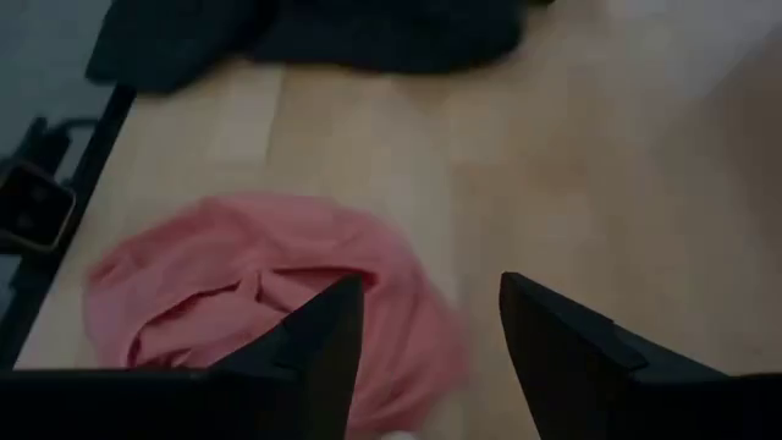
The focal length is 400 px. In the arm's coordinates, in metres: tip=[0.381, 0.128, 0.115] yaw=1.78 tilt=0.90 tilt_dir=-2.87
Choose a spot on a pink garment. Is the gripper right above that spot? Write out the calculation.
Pink garment: pixel (204, 280)
Where the gripper would land: (433, 351)
Offset right in the picture ≈ -0.107 m
Offset up in the picture ≈ 0.032 m
Picture right, in the arm's axes = (cos(yaw), sin(yaw)) = (cos(1.78), sin(1.78)) = (-0.208, 0.978)
Picture up, in the arm's axes = (-sin(yaw), cos(yaw)) = (-0.978, -0.208)
Move = offset right × picture right + offset up × picture up = -0.107 × (-0.208, 0.978) + 0.032 × (-0.978, -0.208) = (-0.009, -0.111) m
New position = tip + move = (0.381, 0.128) + (-0.009, -0.111) = (0.372, 0.017) m
Distance to move = √((-0.009)² + (-0.111)²) = 0.111 m
Lined up (within 0.02 m)? 0.111 ≥ 0.02, so no
